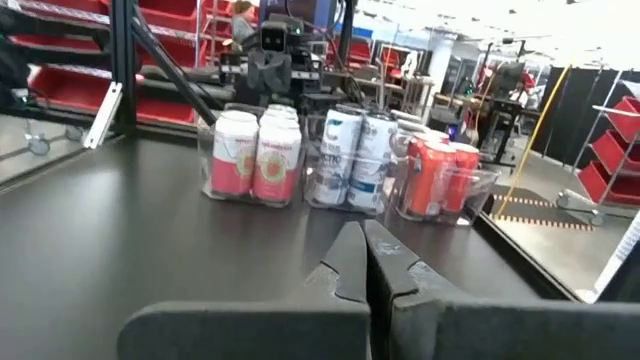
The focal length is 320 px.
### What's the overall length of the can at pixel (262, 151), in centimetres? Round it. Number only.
13

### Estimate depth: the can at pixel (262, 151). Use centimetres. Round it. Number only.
50

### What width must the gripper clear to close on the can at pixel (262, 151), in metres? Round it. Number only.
0.06

